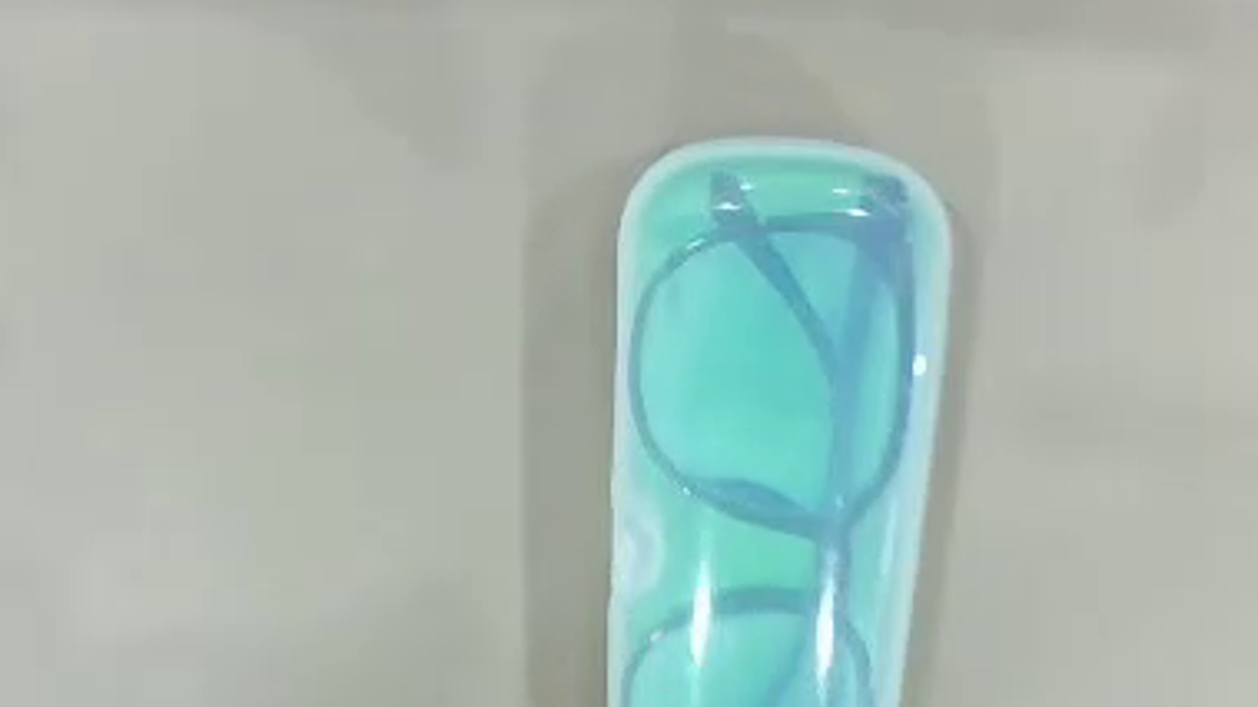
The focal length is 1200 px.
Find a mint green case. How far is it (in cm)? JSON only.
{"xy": [788, 263], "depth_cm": 21.1}
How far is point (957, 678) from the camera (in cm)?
26.4
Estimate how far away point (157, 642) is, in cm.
26.3
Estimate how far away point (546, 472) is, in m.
0.25
